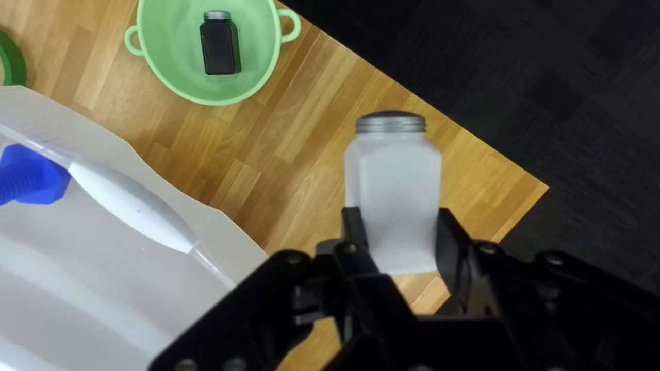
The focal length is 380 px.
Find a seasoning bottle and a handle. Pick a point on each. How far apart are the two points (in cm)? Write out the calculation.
Seasoning bottle: at (218, 31), depth ≈ 42.7 cm
Handle: at (292, 35), depth ≈ 41.9 cm
Gap in the image plane ≈ 8.4 cm
Depth gap = 42.7 - 41.9 = 0.8 cm
Total distance = sqrt(gap in the image plane^2 + depth gap^2) = sqrt(8.4^2 + 0.8^2) = 8.4 cm
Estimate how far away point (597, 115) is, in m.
1.267
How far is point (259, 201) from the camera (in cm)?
54.3
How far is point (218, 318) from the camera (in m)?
0.093
